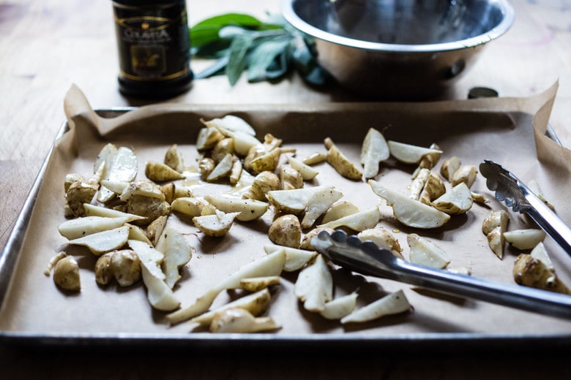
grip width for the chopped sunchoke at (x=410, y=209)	2 centimeters
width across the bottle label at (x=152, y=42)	7 centimeters
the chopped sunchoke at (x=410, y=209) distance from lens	75 centimeters
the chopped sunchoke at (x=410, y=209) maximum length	7 centimeters
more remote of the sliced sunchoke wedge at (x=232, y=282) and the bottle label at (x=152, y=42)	The bottle label
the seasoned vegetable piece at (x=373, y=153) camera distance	82 centimeters
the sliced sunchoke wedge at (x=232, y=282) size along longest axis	10 centimeters
